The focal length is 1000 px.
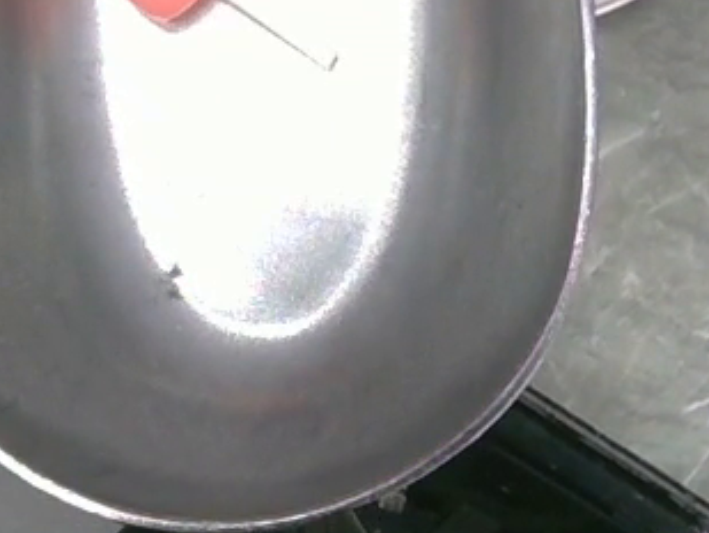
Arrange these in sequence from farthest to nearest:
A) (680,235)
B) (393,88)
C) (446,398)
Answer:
1. (680,235)
2. (393,88)
3. (446,398)

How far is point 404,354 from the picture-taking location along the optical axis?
132 millimetres

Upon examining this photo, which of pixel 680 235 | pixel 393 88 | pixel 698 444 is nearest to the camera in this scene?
pixel 393 88

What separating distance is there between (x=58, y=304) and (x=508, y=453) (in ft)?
0.784

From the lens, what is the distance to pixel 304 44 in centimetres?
14.0

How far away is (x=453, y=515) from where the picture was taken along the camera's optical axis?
0.355 meters

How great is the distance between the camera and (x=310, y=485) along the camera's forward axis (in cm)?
11.8

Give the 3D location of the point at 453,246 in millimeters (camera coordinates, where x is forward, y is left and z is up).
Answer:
(133, -13, 2)

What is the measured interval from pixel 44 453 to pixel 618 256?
23.5cm

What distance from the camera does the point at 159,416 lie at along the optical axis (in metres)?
0.129

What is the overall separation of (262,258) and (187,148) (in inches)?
0.74

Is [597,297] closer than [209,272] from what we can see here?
No

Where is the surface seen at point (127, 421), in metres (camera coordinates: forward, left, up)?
(0.126, 0.029, -0.020)

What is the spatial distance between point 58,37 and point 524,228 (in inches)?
2.70

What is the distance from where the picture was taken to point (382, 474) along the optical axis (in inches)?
4.55

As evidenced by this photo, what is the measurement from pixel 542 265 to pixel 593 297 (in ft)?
0.701

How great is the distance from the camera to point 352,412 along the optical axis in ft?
0.425

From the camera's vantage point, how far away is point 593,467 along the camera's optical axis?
13.80 inches

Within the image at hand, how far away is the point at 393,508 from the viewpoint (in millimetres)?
355

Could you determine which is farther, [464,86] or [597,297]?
[597,297]

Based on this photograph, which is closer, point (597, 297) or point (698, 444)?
point (597, 297)

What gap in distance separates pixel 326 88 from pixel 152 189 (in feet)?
0.093

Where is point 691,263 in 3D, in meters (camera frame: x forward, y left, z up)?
(0.316, -0.103, 0.000)
